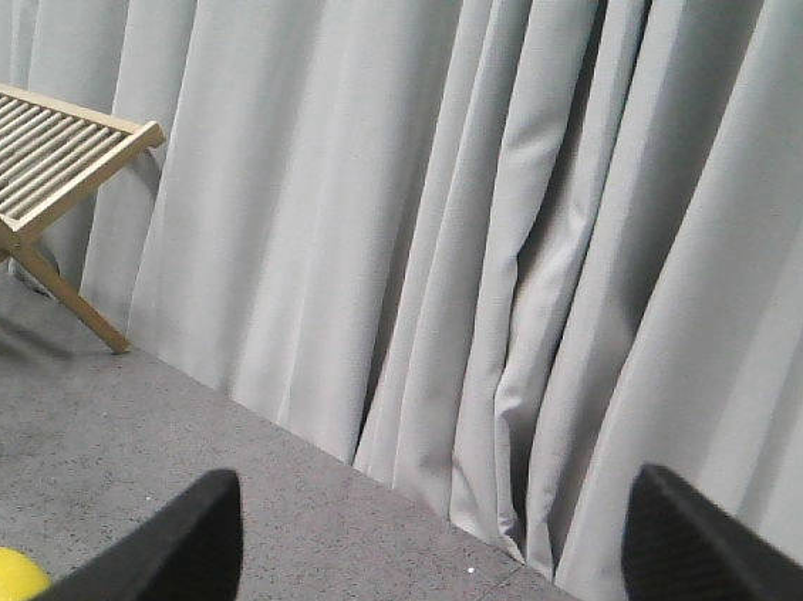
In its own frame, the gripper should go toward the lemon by 7.8 inches to the left and 6.1 inches down.
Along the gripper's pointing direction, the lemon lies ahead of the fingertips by 6.7 inches.
